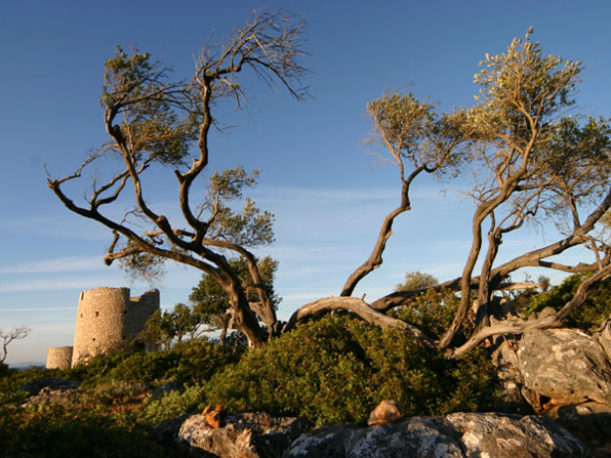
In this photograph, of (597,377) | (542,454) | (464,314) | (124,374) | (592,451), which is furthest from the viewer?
(124,374)

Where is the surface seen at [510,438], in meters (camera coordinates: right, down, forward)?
(2.68, 2.75, 5.79)

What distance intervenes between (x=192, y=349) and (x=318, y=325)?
4.70 metres

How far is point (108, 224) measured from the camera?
43.1 ft

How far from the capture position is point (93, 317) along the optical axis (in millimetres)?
32177

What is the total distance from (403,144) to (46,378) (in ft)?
56.2

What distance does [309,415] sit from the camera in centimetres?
887

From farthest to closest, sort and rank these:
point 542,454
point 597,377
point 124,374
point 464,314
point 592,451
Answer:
point 124,374
point 464,314
point 597,377
point 592,451
point 542,454

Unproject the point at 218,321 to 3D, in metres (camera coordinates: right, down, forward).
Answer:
(-6.08, 6.46, 30.53)

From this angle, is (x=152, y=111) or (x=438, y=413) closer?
(x=438, y=413)

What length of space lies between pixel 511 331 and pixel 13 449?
10857 millimetres

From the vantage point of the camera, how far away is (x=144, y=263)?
1846 cm

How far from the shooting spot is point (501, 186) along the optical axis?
46.6 feet

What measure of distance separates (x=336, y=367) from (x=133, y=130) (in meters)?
10.3

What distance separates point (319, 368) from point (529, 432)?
5053 millimetres

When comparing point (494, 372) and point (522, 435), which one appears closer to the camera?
point (522, 435)

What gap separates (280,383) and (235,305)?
4.82 meters

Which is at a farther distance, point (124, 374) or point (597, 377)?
point (124, 374)

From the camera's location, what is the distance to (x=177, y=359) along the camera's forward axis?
17245mm

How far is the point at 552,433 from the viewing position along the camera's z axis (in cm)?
603

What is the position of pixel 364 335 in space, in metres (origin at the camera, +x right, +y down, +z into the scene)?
(1.56, 2.83, 11.63)

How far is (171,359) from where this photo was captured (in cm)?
1727

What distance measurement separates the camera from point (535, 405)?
10.3 meters
